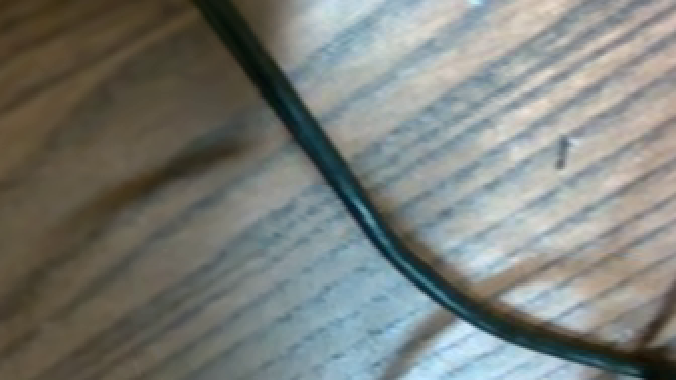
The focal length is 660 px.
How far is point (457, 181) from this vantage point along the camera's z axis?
13.5cm

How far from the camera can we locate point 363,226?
0.133 meters

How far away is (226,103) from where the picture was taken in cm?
12.0

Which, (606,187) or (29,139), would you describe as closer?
(29,139)

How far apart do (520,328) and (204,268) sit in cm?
7.1

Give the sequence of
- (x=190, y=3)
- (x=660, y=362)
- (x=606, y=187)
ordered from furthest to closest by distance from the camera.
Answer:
1. (x=660, y=362)
2. (x=606, y=187)
3. (x=190, y=3)

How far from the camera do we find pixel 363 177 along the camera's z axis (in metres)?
0.131

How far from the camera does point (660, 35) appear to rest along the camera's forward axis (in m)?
0.131

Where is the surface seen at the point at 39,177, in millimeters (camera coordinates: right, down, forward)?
(-57, -2, 118)

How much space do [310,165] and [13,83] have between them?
57 mm

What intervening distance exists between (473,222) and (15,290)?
95 millimetres

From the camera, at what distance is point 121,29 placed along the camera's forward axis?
0.111 m

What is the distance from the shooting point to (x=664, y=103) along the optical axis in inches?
5.37

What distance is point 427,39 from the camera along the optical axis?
0.402 feet

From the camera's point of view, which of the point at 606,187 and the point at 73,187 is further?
the point at 606,187

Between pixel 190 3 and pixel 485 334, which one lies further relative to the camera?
pixel 485 334

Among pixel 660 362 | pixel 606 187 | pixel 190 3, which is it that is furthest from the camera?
pixel 660 362

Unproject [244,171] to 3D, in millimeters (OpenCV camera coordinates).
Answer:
(-18, -3, 125)

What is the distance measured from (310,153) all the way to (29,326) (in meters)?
0.069

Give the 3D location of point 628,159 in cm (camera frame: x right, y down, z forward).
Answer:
(5.8, -0.6, 14.0)

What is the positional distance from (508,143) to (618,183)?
0.087 feet

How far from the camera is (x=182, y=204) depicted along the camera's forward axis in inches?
4.94
